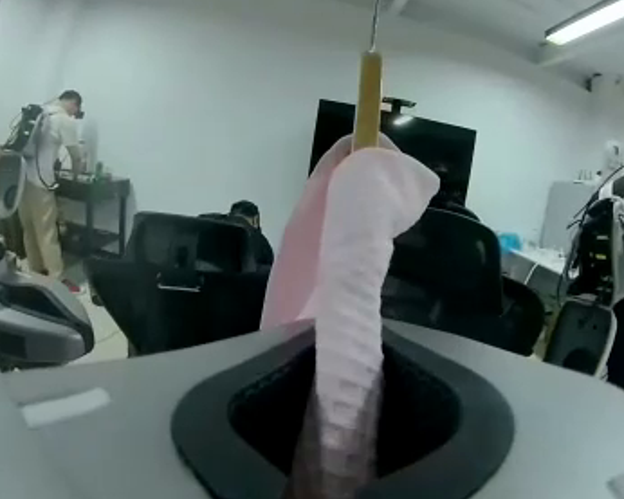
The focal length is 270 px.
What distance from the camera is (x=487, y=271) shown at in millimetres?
445

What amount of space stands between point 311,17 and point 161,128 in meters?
1.640

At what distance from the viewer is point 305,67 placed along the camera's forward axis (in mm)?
1955

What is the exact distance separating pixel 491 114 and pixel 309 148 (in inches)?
69.63

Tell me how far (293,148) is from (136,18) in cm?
205.5

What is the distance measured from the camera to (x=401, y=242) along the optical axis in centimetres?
55.6

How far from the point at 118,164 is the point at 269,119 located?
58.58 inches

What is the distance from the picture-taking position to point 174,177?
2.244m

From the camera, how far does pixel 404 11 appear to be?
175.4 cm

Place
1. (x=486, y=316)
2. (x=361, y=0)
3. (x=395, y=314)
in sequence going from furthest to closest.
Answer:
(x=361, y=0) → (x=395, y=314) → (x=486, y=316)

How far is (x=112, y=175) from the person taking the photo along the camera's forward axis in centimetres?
223.7

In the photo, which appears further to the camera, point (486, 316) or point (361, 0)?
point (361, 0)

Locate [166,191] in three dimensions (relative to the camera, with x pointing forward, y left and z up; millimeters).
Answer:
(2280, 1292, 464)

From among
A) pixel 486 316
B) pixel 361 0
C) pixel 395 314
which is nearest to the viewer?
pixel 486 316

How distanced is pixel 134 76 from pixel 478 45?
3.284 m

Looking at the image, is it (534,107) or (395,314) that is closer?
(395,314)

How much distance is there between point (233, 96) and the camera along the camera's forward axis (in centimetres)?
204.2

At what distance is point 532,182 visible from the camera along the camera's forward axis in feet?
7.053

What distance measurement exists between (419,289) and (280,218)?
6.111 ft

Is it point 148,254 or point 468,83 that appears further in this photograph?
point 468,83

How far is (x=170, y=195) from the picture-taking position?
228.7 cm

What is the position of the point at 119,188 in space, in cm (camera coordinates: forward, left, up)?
(216.0, 170.2, 46.3)

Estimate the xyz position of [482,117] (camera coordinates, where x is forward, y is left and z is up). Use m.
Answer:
(2.010, -1.575, 1.183)
